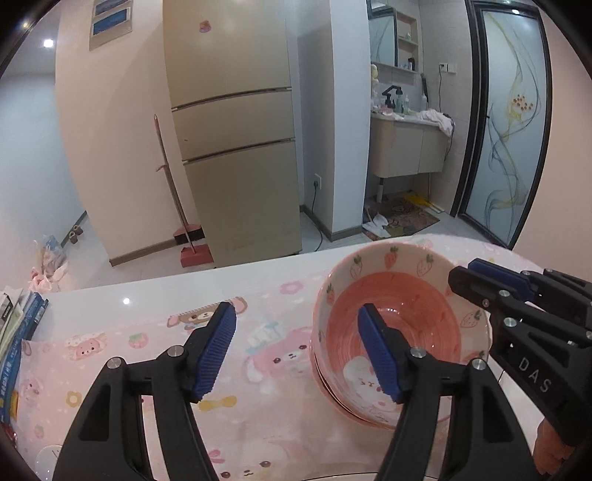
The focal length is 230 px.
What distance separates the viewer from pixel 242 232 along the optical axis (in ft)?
3.79

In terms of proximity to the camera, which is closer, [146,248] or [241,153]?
[241,153]

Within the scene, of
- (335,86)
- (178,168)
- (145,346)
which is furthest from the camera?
(178,168)

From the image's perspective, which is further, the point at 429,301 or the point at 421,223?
the point at 421,223

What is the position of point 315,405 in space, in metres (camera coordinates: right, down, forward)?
(0.017, 0.132, 0.155)

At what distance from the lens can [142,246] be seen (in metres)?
1.44

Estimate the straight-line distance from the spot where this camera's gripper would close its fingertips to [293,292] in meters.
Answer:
0.13

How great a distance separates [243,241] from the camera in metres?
1.19

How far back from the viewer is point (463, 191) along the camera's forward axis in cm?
155.5

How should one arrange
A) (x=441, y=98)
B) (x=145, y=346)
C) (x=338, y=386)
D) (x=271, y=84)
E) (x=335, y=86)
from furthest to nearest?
(x=441, y=98) > (x=335, y=86) > (x=271, y=84) > (x=145, y=346) > (x=338, y=386)

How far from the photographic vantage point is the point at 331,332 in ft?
0.45

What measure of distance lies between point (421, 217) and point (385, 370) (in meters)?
1.97

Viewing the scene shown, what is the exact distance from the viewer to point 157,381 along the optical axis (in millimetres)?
55

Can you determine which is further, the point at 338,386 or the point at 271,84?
the point at 271,84

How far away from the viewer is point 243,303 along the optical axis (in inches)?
9.81

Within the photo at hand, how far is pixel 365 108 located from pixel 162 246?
165.6 cm

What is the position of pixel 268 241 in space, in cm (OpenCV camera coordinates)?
(-14.4, -3.1, 124.8)

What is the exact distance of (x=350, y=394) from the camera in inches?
4.20

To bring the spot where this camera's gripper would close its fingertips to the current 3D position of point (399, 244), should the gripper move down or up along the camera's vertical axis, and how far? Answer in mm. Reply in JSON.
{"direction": "up", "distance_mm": 37}

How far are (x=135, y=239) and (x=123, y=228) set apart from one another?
0.12 meters

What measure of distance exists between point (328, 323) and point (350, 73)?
125.1 cm

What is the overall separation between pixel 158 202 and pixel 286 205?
898 millimetres

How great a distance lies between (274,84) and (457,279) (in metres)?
0.99

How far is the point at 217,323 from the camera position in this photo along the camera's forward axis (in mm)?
92

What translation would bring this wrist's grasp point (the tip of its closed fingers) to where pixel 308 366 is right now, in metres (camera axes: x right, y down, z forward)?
(0.013, 0.074, 0.055)

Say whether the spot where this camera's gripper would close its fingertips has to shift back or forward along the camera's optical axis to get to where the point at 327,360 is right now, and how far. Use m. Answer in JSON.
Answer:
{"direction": "back", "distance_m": 0.021}

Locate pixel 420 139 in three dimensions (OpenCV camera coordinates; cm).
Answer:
(86.7, -74.3, 126.7)
